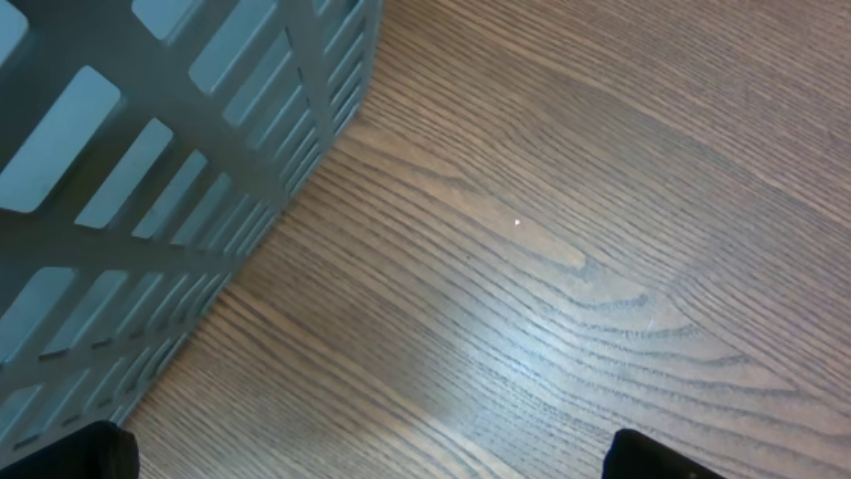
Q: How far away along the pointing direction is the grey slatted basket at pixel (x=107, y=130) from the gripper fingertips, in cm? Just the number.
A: 3.3
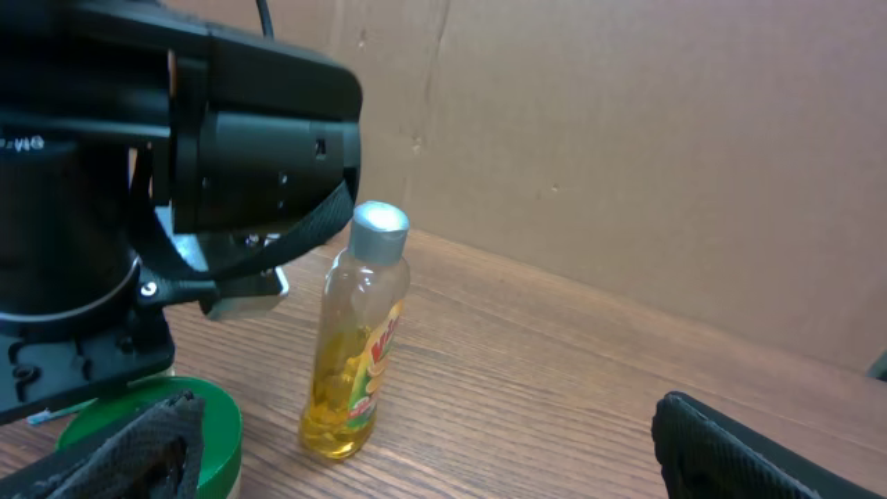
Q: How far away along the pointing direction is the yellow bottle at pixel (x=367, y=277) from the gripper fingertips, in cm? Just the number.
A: 14.0
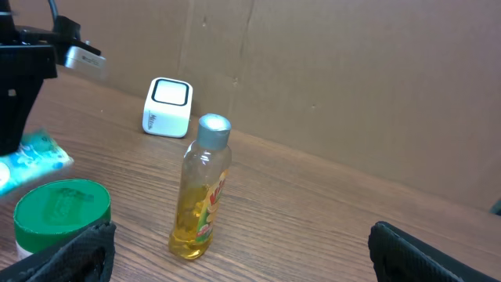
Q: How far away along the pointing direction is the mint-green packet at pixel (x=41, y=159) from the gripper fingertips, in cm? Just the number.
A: 14.5
